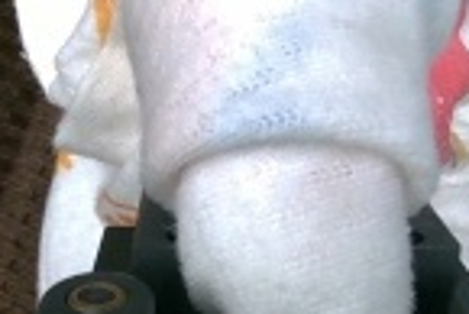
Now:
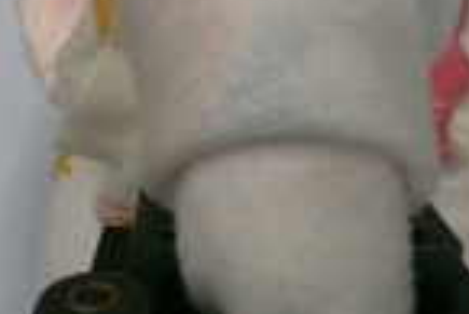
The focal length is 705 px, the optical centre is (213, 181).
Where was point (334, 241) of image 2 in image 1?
moved
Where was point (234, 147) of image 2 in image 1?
moved
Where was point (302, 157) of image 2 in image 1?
moved
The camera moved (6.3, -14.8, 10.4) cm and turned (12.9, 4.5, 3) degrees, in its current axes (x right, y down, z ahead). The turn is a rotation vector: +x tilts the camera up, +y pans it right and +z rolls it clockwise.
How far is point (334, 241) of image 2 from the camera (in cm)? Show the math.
Same point in image 1: it moved, so can't triangulate
Estimated depth ~ 7.5 cm
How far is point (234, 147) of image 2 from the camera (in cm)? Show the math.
Same point in image 1: it moved, so can't triangulate
Estimated depth ~ 7.7 cm
